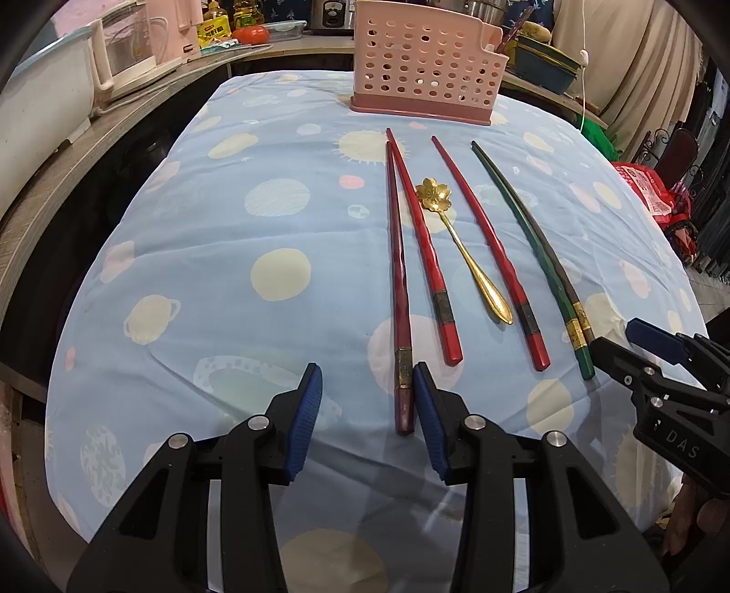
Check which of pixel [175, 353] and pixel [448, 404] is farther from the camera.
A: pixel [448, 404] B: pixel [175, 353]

B

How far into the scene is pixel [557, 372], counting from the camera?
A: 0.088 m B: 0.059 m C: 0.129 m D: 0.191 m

C

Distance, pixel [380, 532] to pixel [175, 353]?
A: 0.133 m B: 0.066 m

A

